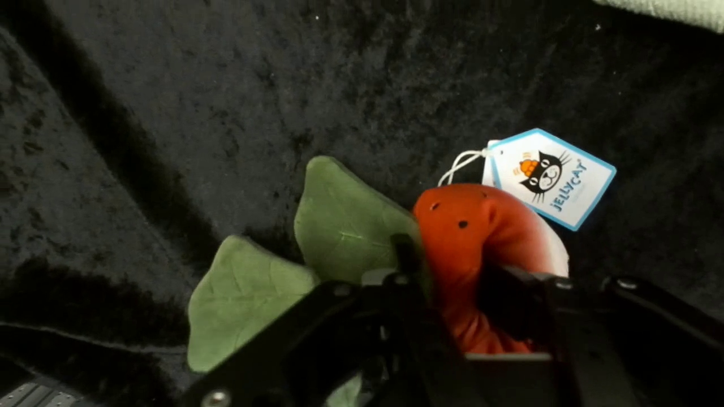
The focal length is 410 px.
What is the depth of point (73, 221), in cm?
25.1
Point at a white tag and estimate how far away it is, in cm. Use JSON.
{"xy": [546, 171], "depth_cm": 18.7}
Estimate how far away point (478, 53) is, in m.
0.18
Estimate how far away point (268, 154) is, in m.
0.21
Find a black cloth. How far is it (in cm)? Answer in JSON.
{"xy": [177, 100], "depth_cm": 21.9}
